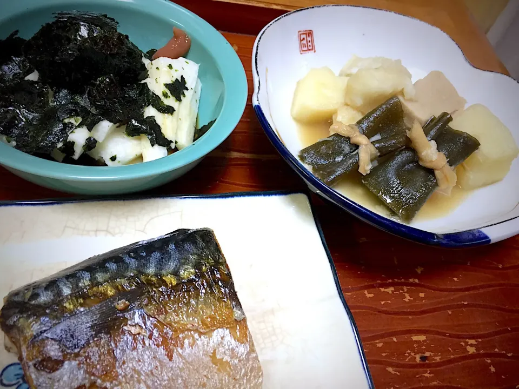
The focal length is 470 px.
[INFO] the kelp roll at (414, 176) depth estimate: 20.6 centimeters
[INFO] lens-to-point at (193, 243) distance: 15.7 centimeters
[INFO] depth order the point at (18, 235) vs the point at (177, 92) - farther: The point at (177, 92)
